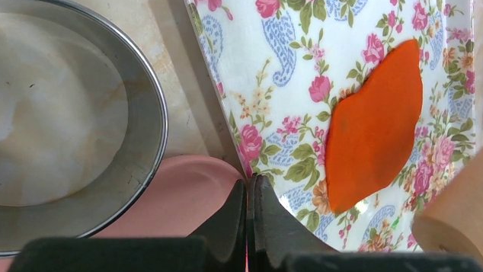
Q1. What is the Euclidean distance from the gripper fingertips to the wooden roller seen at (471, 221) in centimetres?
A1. About 10.8 cm.

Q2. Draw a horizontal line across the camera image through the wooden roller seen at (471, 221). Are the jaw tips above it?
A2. Yes.

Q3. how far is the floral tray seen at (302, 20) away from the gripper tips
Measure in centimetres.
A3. About 8.5 cm.

